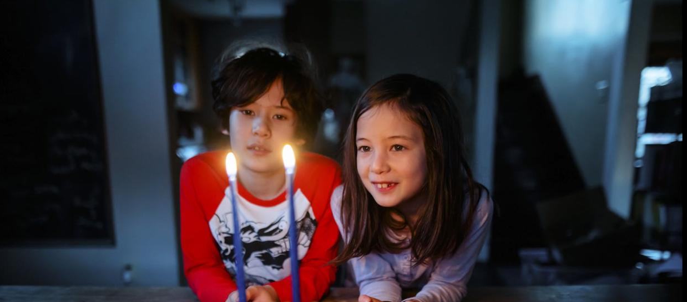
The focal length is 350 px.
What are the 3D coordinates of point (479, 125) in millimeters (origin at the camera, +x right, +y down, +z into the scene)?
(850, -157, 2201)

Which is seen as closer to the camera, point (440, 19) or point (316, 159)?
point (316, 159)

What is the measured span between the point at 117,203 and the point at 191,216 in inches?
31.2

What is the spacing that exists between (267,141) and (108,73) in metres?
1.00

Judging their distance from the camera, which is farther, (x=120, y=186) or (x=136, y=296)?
(x=120, y=186)

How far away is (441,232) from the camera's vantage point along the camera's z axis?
2.26 ft

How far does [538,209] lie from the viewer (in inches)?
64.1

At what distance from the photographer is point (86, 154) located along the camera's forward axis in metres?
1.48

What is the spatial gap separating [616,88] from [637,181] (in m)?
0.57

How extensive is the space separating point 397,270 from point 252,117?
0.45 meters

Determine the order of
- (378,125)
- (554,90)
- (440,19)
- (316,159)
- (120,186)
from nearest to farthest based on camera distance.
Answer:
(378,125) < (316,159) < (120,186) < (440,19) < (554,90)

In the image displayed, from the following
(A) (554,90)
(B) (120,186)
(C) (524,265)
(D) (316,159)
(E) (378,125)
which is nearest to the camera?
(E) (378,125)

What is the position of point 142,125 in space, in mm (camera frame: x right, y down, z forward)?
(-756, -97, 1328)

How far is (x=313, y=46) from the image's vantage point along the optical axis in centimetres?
268

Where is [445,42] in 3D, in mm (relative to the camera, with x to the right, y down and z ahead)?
(658, -696, 2267)

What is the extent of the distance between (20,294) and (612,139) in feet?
9.06

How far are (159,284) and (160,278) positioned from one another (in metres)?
0.02

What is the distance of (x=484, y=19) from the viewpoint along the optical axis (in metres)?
2.09

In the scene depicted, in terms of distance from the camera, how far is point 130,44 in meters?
1.31

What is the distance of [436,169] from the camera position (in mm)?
661

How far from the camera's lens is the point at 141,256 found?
4.64 ft

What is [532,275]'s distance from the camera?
1.70 metres

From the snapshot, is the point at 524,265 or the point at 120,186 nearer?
the point at 120,186
